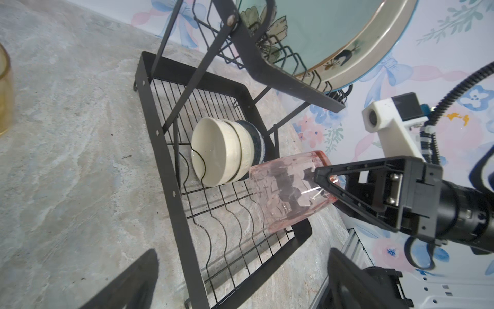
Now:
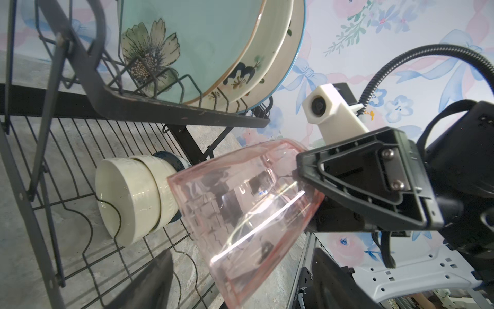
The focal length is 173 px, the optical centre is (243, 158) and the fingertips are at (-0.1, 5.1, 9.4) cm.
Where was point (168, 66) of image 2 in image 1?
[283, 44]
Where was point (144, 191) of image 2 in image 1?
[234, 148]
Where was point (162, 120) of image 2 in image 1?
[279, 87]
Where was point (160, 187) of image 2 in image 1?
[242, 148]
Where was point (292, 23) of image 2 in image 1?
[402, 8]
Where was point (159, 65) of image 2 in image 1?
[264, 43]
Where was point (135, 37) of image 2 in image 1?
[246, 18]
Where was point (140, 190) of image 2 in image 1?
[231, 145]
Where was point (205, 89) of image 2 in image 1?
[311, 66]
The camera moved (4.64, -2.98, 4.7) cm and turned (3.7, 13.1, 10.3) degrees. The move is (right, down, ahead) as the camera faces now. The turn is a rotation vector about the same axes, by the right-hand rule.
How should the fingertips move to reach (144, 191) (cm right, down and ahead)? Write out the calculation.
In image 1: (234, 148)
Lens distortion: small
With the camera's turn undone = (234, 148) rotated by (-3.7, -13.1, -10.3) degrees = (193, 164)
Disparity in x = 193 - 144 = 49 px
Pixels from centre = 193 - 243 = -50 px
Depth = (focal length * move right - pixels from centre * move ahead) / disparity = (173 * 4.64 - (-50) * 4.7) / 49 = (802.72 - (-235)) / 49 = 1037.72 / 49 = 21.2 cm
Right of the camera ~ -12.0 cm
Down from the camera ~ 3.8 cm
Offset = (right, down, depth) - fingertips = (-12.0, 3.8, 21.2) - (-0.1, 5.1, 9.4) = (-11.9, -1.3, 11.8) cm
Between the fingers? no
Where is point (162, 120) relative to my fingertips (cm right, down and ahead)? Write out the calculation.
In image 1: (279, 87)
Lens distortion: small
With the camera's turn undone = (279, 87) rotated by (-3.7, -13.1, -10.3) degrees = (227, 99)
Disparity in x = 227 - 162 = 65 px
Pixels from centre = 227 - 243 = -16 px
Depth = (focal length * move right - pixels from centre * move ahead) / disparity = (173 * 4.64 - (-16) * 4.7) / 65 = (802.72 - (-75.2)) / 65 = 877.92 / 65 = 13.5 cm
Right of the camera ~ -6.3 cm
Down from the camera ~ -2.8 cm
Offset = (right, down, depth) - fingertips = (-6.3, -2.8, 13.5) - (-0.1, 5.1, 9.4) = (-6.2, -7.9, 4.1) cm
Between the fingers? no
